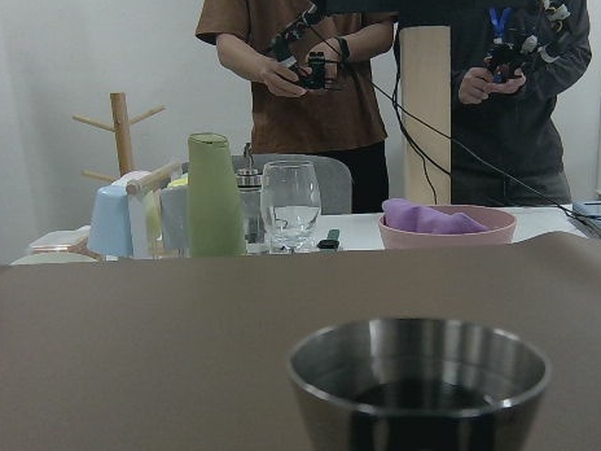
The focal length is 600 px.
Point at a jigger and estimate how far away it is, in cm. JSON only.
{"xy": [382, 417], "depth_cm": 16.5}
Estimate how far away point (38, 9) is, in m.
2.341
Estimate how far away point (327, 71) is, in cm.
152.7
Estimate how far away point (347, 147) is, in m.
1.626
